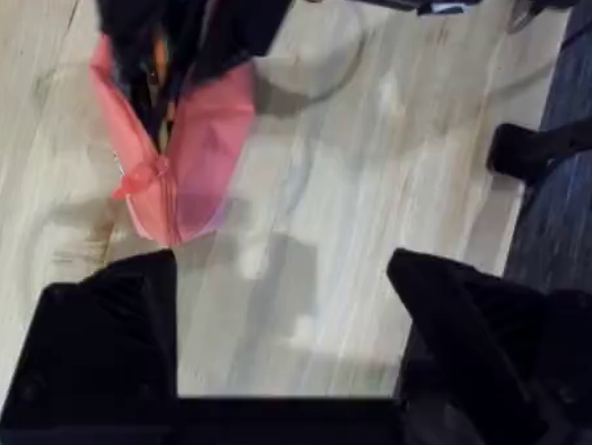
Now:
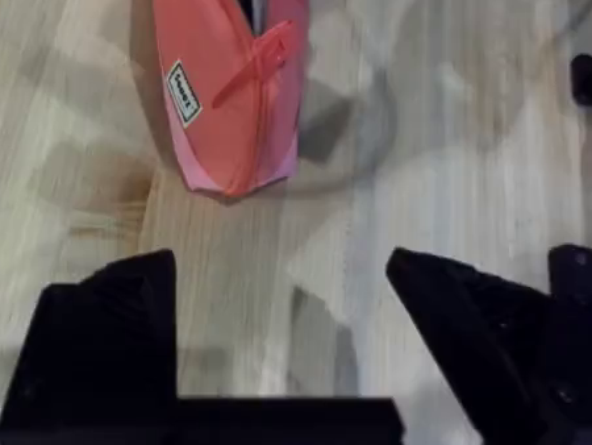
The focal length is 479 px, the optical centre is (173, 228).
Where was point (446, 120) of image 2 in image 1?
[362, 181]
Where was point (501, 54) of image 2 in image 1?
[431, 119]
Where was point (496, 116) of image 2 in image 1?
[408, 179]
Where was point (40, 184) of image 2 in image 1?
[32, 225]
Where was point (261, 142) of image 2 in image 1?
[177, 229]
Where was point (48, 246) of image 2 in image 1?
[36, 271]
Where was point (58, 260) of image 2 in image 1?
[43, 281]
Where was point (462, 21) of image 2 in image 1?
[402, 85]
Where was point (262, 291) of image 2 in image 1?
[185, 313]
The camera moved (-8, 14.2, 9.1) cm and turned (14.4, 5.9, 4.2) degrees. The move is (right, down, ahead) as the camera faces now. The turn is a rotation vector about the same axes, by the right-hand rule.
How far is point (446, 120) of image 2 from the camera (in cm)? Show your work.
In image 1: (362, 181)
Lens distortion: small
With the camera's turn undone = (362, 181) rotated by (-14.4, -5.9, -4.2) degrees = (308, 290)
Parallax in y = 290 - 120 = 170 px
Pixels from centre = 290 - 228 = 62 px
Depth = (focal length · move down - pixels from centre · move ahead) / parallax = (479 · 14.2 - 62 · 9.1) / 170 = (6801.8 - 564.2) / 170 = 6237.6 / 170 = 36.7 cm
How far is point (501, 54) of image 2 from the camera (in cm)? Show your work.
In image 1: (431, 119)
Lens distortion: small
With the camera's turn undone = (431, 119) rotated by (-14.4, -5.9, -4.2) degrees = (361, 228)
Parallax in y = 228 - 54 = 174 px
Pixels from centre = 228 - 228 = 0 px
Depth = (focal length · move down - pixels from centre · move ahead) / parallax = (479 · 14.2 - 0 · 9.1) / 174 = (6801.8 - 0) / 174 = 6801.8 / 174 = 39.1 cm
